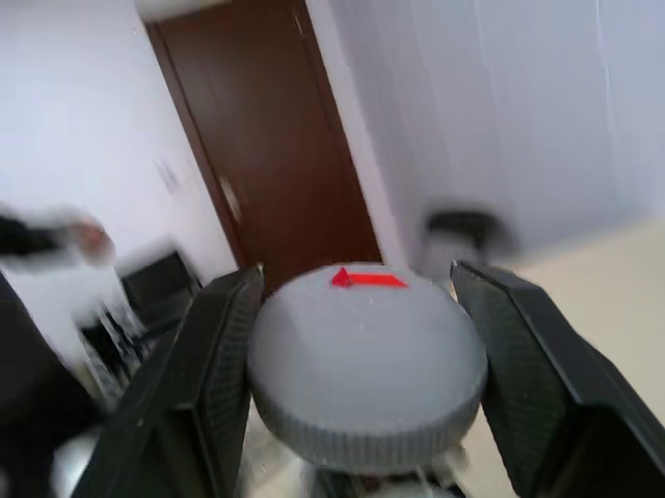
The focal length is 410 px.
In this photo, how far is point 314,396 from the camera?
0.238ft

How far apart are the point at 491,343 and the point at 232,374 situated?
50 millimetres

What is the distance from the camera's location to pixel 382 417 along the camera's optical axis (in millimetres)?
68

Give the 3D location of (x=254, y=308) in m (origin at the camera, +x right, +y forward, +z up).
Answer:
(-0.016, 0.090, -0.013)

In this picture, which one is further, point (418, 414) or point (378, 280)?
point (378, 280)

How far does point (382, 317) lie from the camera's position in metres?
0.086

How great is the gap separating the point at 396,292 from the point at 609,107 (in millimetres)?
894

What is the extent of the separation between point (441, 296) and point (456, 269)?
0.51 inches

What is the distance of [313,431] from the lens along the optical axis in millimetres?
69

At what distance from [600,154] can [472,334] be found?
91.6 centimetres

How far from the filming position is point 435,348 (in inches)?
3.11

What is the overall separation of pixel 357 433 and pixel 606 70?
0.926m

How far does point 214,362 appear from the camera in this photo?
6.4cm

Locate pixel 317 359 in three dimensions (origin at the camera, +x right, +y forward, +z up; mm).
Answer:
(-2, 78, -21)

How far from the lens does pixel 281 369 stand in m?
0.077

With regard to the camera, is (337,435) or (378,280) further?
(378,280)

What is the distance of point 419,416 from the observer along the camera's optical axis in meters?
0.069

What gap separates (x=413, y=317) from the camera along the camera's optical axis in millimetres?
86

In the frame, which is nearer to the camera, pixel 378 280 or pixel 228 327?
pixel 228 327

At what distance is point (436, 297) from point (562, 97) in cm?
93.8

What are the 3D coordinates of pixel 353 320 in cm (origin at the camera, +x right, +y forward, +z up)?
(0.6, 8.6, -1.5)
